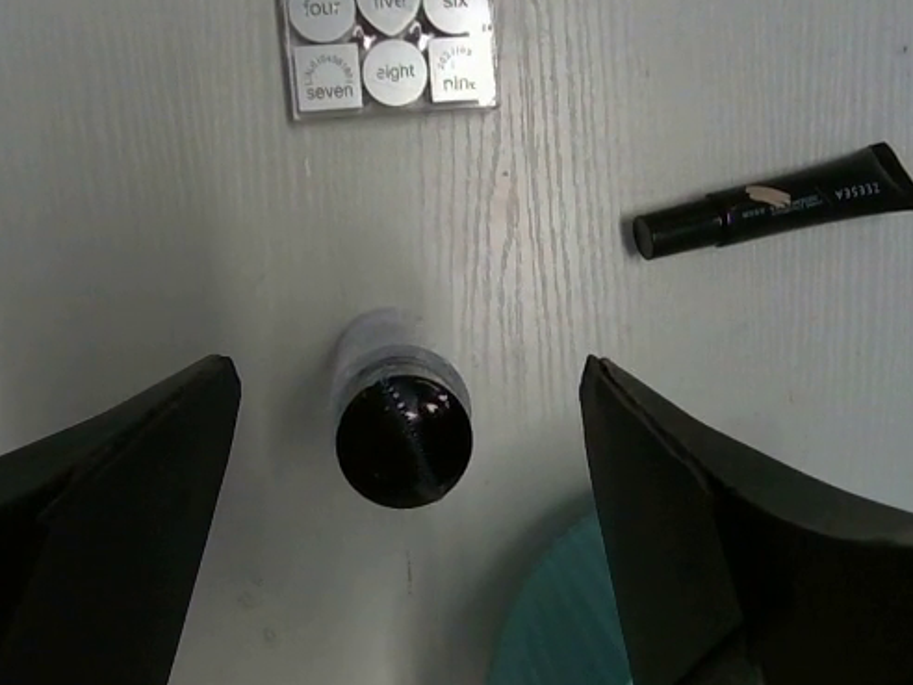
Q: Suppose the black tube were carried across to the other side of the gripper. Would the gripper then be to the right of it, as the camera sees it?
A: Yes
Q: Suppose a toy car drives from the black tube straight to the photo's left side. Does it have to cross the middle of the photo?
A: Yes
